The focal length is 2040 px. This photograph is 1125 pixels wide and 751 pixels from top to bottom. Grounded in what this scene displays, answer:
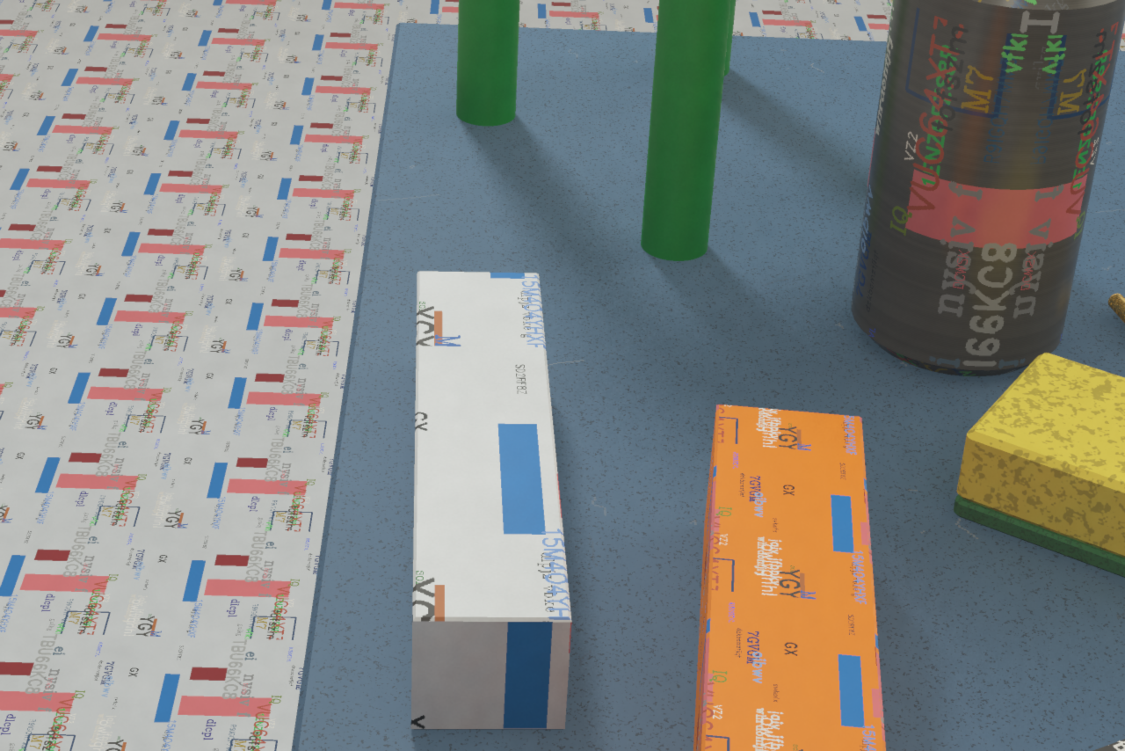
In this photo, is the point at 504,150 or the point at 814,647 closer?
the point at 814,647

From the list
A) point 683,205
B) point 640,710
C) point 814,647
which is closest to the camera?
point 814,647

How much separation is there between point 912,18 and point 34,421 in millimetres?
1757

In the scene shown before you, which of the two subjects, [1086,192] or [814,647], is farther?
[1086,192]

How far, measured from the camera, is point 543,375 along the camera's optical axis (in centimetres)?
61.4

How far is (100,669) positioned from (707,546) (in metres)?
1.43

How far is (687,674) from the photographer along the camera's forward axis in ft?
1.81

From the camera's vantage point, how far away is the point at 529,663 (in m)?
0.52

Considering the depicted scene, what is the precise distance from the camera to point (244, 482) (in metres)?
2.17

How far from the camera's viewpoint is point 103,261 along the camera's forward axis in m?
2.58

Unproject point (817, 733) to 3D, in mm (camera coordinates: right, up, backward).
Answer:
(58, -82, -468)

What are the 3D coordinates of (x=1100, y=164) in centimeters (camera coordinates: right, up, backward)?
(22.5, 8.8, -85.5)

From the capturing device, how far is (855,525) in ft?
1.78

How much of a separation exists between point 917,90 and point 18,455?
5.584 feet

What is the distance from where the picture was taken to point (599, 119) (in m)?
0.87

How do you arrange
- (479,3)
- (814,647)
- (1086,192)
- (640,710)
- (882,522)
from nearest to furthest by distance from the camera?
1. (814,647)
2. (640,710)
3. (882,522)
4. (1086,192)
5. (479,3)

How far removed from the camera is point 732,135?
862 mm

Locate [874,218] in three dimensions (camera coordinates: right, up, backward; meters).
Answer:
(0.105, 0.053, -0.690)

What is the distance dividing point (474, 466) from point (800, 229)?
0.26 metres

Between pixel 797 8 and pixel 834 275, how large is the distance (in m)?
2.81

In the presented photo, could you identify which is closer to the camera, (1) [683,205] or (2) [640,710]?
(2) [640,710]

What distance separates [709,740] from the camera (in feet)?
1.52

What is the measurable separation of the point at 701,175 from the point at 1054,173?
0.458 feet
